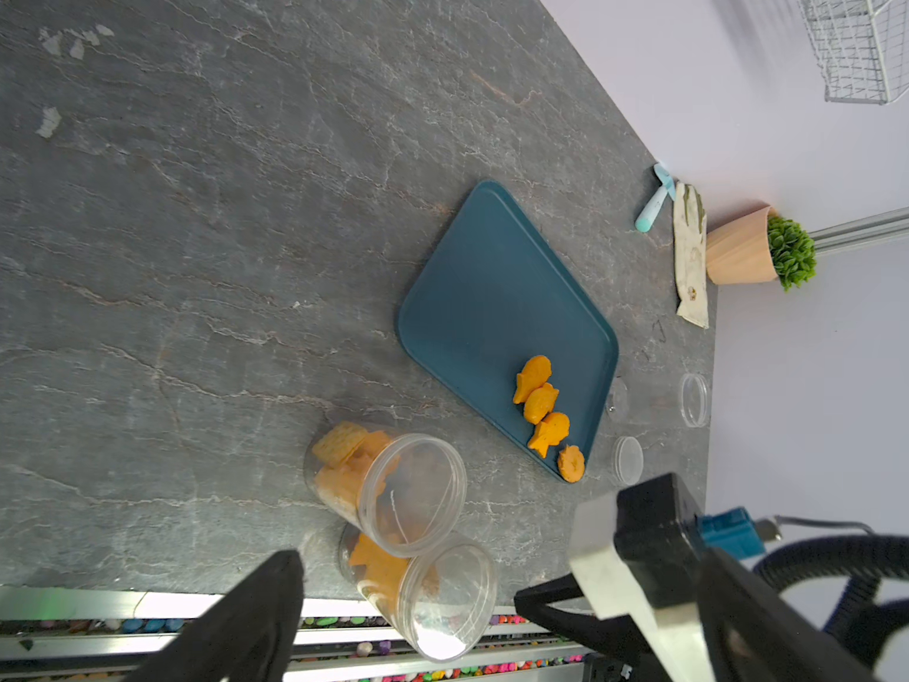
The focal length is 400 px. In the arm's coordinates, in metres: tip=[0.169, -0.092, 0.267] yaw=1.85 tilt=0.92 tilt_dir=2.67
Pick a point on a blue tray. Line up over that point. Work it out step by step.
Blue tray: at (494, 305)
Going straight down, the gripper lands at: (251, 469)
Offset right in the picture ≈ 0.219 m
Offset up in the picture ≈ 0.144 m
Picture right, in the arm's axes = (cos(yaw), sin(yaw)) = (cos(1.85), sin(1.85)) = (-0.276, 0.961)
Picture up, in the arm's axes = (-sin(yaw), cos(yaw)) = (-0.961, -0.276)
Move = offset right · picture right + offset up · picture up = 0.219 · (-0.276, 0.961) + 0.144 · (-0.961, -0.276) = (-0.199, 0.171) m
New position = tip + move = (0.169, -0.092) + (-0.199, 0.171) = (-0.030, 0.079) m
Length of the move = √((-0.199)² + 0.171²) = 0.262 m
Lined up before moving (within 0.02 m)? 0.262 ≥ 0.02, so no
